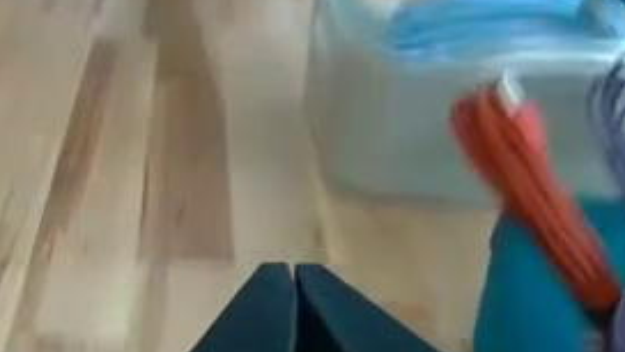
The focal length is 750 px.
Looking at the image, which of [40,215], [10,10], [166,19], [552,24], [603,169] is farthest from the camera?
[166,19]

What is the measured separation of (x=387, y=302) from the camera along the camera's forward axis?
32.7 cm

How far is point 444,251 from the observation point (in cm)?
36.8

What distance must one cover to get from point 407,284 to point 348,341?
266 millimetres

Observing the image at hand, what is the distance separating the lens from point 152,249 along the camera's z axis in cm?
32.3

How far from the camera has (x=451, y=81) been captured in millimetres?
357

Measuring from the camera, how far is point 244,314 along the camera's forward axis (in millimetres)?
86

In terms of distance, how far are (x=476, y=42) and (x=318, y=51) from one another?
10.2 cm

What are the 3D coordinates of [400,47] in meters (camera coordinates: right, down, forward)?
(0.043, -0.064, 0.379)

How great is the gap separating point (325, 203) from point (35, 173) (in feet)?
0.475

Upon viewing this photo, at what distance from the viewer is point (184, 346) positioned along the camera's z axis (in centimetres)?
28.0

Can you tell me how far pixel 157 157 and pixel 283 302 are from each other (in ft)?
1.004

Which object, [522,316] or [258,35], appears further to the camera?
[258,35]

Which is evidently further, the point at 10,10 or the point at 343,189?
the point at 10,10

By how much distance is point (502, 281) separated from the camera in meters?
0.286

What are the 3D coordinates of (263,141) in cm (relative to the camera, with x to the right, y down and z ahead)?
(-2.9, -2.0, 42.1)

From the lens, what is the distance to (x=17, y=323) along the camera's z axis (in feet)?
0.889

